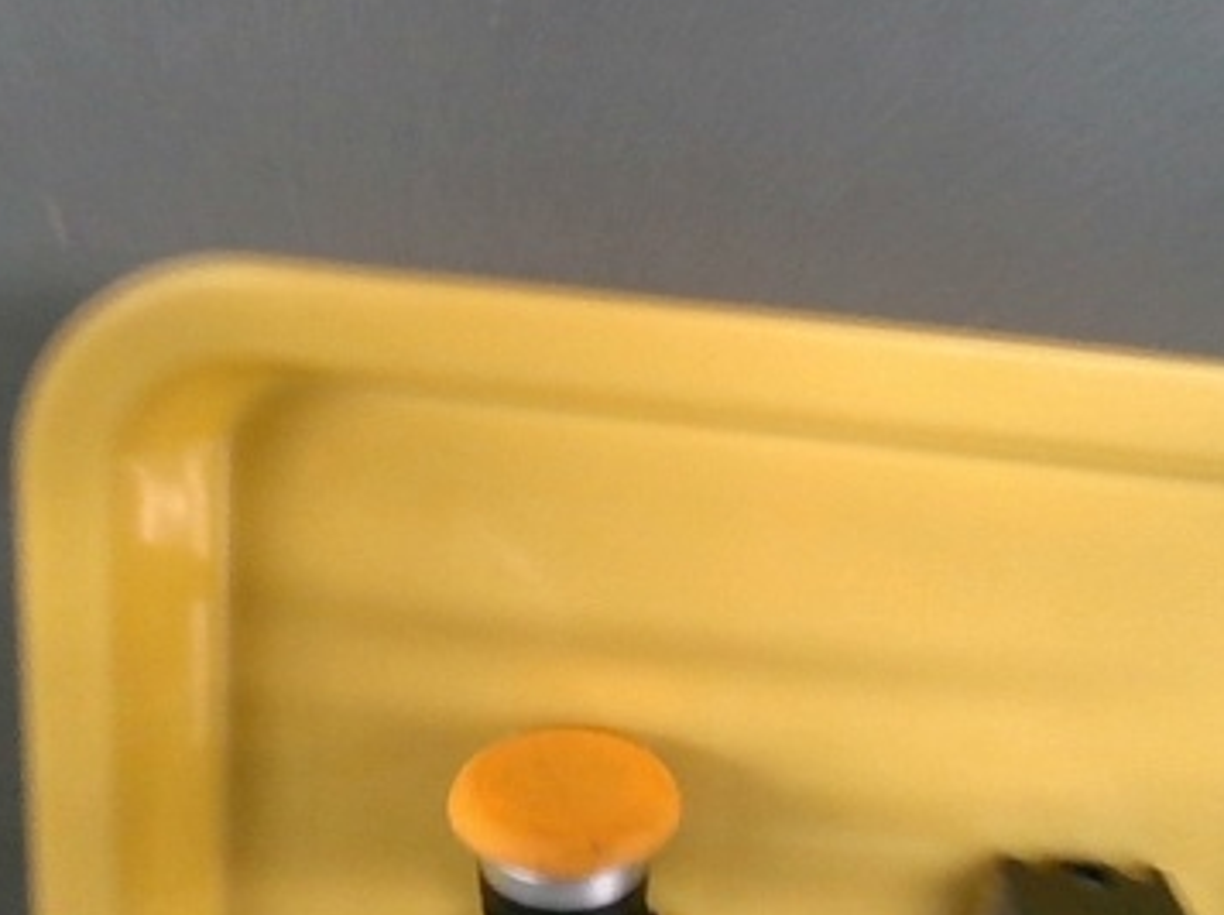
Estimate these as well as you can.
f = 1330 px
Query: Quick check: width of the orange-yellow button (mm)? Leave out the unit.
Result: 38
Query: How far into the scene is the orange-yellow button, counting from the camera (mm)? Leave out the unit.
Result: 224
